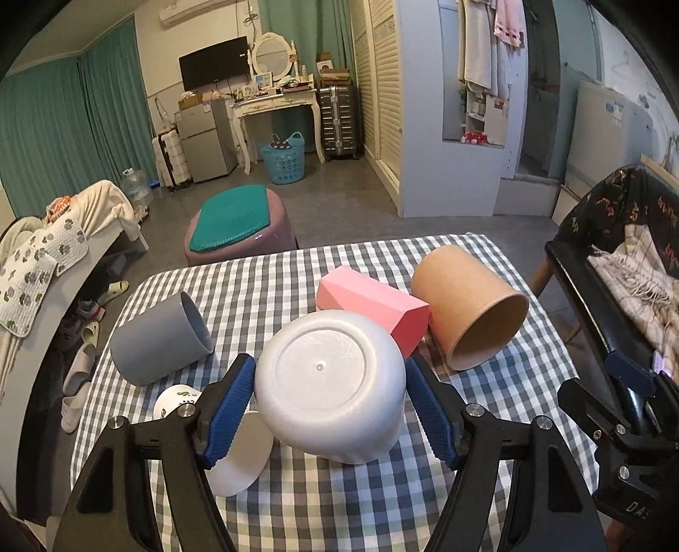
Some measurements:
which of the spot at (321,241) and the spot at (206,278) does the camera see from farther away
A: the spot at (321,241) B: the spot at (206,278)

A

i need the depth for the spot at (460,323)
A: 8 centimetres B: 17 centimetres

B

How distant is the spot at (321,241) from the spot at (206,278)?
A: 761 centimetres B: 194 centimetres C: 98 centimetres D: 384 centimetres

C

is the spot at (539,181) behind the spot at (215,87) depth-wise
A: Yes B: No

B

What distance separates the spot at (460,323) from the spot at (539,181)?
A: 80 centimetres B: 175 centimetres C: 383 centimetres D: 36 centimetres

B

closer one? the spot at (397,152) / the spot at (515,302)
A: the spot at (397,152) B: the spot at (515,302)

B

